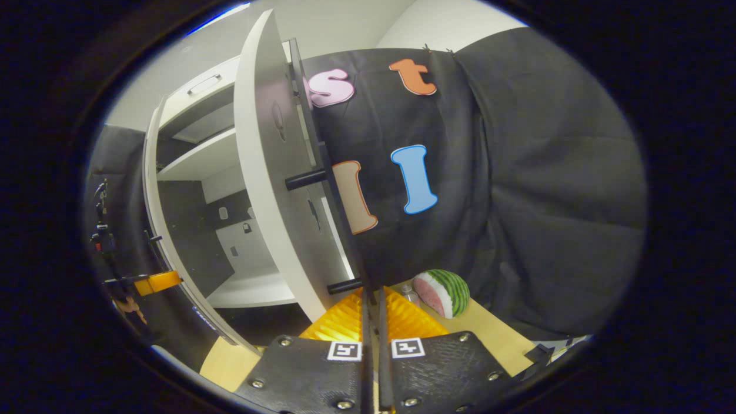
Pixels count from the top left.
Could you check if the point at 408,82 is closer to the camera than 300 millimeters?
Nope
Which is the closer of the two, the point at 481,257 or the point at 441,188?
The point at 441,188
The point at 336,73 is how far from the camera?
Approximately 544 millimeters
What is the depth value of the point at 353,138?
Approximately 579 millimeters
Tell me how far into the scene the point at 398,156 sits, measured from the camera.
Approximately 593 millimeters
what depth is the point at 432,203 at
Approximately 628 millimeters
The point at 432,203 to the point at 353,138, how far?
Approximately 367 millimeters
